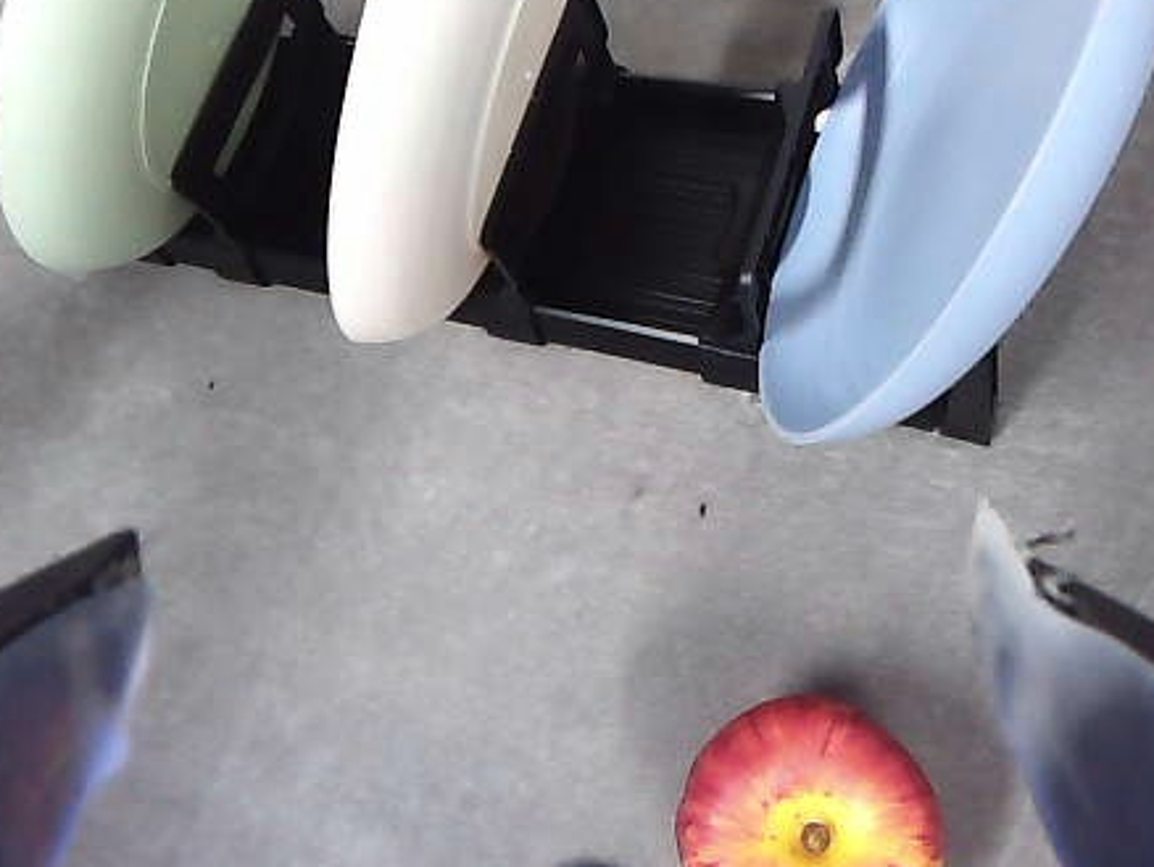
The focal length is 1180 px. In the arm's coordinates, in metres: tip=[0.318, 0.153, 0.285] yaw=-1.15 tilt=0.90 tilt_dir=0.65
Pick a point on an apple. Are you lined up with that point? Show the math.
Apple: at (810, 839)
Going straight down, the gripper lands at: (785, 800)
Offset right in the picture ≈ 0.006 m
Offset up in the picture ≈ -0.009 m
Picture right, in the arm's axes = (cos(yaw), sin(yaw)) = (cos(-1.15), sin(-1.15)) = (0.408, -0.913)
Picture up, in the arm's axes = (-sin(yaw), cos(yaw)) = (0.913, 0.408)
Move = offset right × picture right + offset up × picture up = 0.006 × (0.408, -0.913) + (-0.009) × (0.913, 0.408) = (-0.006, -0.009) m
New position = tip + move = (0.318, 0.153) + (-0.006, -0.009) = (0.312, 0.144) m
Length of the move = √((-0.006)² + (-0.009)²) = 0.011 m
Lined up (within 0.02 m)? 0.011 < 0.02, so yes
